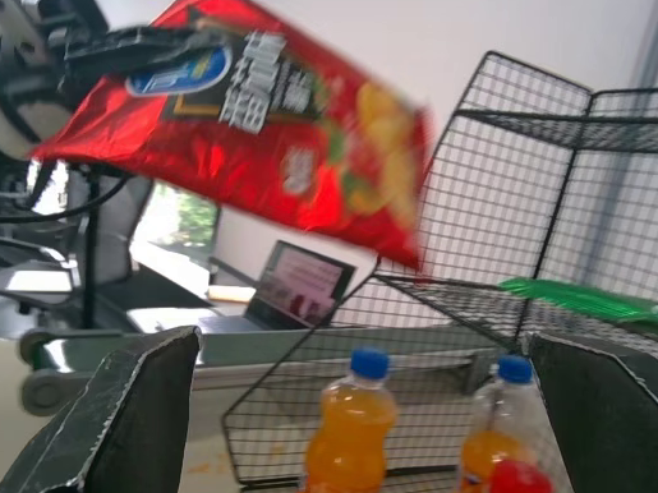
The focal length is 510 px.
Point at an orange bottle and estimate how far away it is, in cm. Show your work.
Location: (344, 473)
Endpoints: (310, 441), (384, 459)
Size in pixels = sqrt((384 - 310)^2 + (459 - 441)^2) = 76 px
Physical size ≈ 5.6 cm
Distance from the camera = focal length * physical size / size in pixels = 510 * 5.6 / 76 = 37.6 cm
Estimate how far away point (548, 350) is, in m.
0.094
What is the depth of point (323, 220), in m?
0.239
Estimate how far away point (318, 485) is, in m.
0.359
